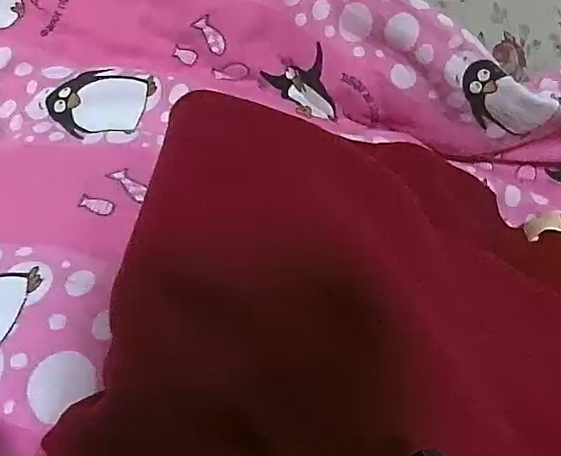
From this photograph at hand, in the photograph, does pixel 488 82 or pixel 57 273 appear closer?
pixel 57 273

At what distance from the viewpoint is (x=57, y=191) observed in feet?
0.661

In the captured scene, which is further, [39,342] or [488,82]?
[488,82]

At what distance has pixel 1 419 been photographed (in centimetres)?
12.4

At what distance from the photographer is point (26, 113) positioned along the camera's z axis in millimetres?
243

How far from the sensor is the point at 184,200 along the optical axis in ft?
0.538

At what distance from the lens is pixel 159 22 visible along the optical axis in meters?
0.273

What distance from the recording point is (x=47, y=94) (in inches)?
9.82

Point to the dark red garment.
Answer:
(358, 351)

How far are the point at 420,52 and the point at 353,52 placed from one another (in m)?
0.038

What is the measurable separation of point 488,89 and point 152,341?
0.212m

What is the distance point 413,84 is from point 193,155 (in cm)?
15.1

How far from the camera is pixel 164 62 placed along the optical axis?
10.98 inches

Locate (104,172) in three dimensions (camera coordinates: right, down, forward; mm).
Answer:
(-73, -25, 215)

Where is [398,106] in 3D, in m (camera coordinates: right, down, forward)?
(0.066, -0.068, 0.284)

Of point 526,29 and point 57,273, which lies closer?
point 57,273

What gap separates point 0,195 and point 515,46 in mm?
300

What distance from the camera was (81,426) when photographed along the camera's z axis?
0.379 ft
